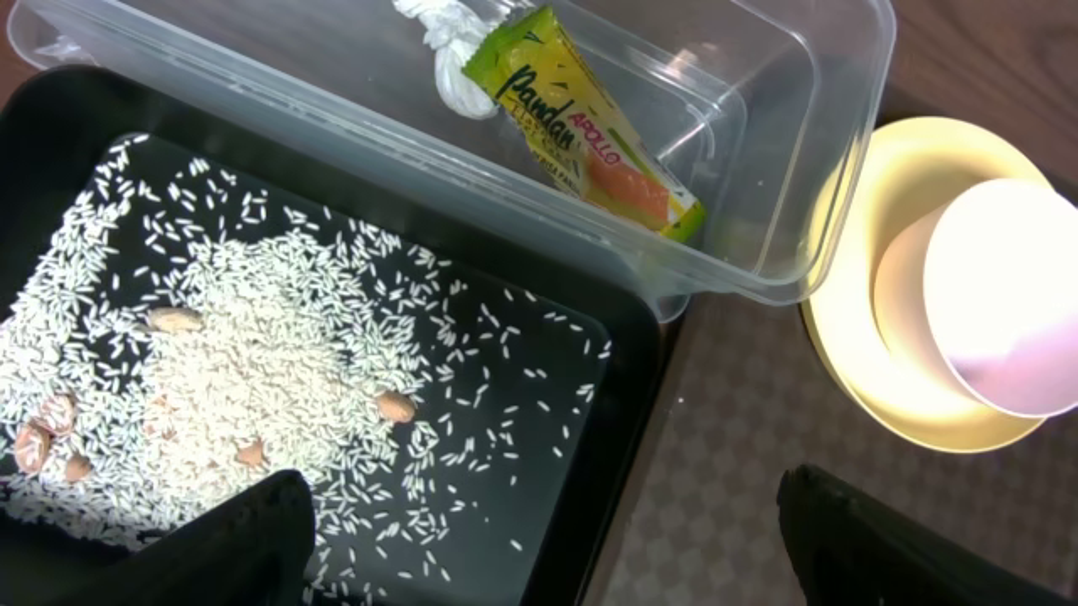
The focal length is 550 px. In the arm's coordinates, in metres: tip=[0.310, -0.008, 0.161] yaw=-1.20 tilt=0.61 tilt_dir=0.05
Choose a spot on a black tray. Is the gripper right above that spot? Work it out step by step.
Black tray: pixel (80, 106)
Spot straight below the gripper: (460, 416)
Gap right in the image ≈ -0.158 m
Gap up in the image ≈ 0.124 m
Image right, in the arm's axes = (cos(yaw), sin(yaw)) = (cos(-1.20), sin(-1.20)) = (0.362, -0.932)
Image up, in the arm's axes = (-sin(yaw), cos(yaw)) = (0.932, 0.362)
Move = gap right × image right + gap up × image up = -0.158 × (0.362, -0.932) + 0.124 × (0.932, 0.362) = (0.058, 0.192) m
Target = tip + move = (0.310, -0.008) + (0.058, 0.192) = (0.368, 0.184) m
Distance to move = √(0.058² + 0.192²) = 0.201 m
Lined up (within 0.02 m)? 0.201 ≥ 0.02, so no
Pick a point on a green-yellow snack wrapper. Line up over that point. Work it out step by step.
Green-yellow snack wrapper: pixel (529, 69)
Spot straight below the gripper: (460, 416)
Gap right in the image ≈ 0.021 m
Gap up in the image ≈ 0.147 m
Image right, in the arm's axes = (cos(yaw), sin(yaw)) = (cos(-1.20), sin(-1.20)) = (0.362, -0.932)
Image up, in the arm's axes = (-sin(yaw), cos(yaw)) = (0.932, 0.362)
Move = gap right × image right + gap up × image up = 0.021 × (0.362, -0.932) + 0.147 × (0.932, 0.362) = (0.145, 0.034) m
Target = tip + move = (0.310, -0.008) + (0.145, 0.034) = (0.455, 0.026) m
Distance to move = √(0.145² + 0.034²) = 0.149 m
Lined up to begin with (within 0.02 m)? 0.149 ≥ 0.02, so no
